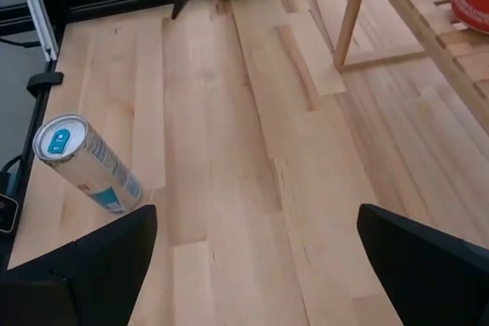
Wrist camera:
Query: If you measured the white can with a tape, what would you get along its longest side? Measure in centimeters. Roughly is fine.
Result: 13 cm.
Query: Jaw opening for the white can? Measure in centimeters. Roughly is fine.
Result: 5 cm.
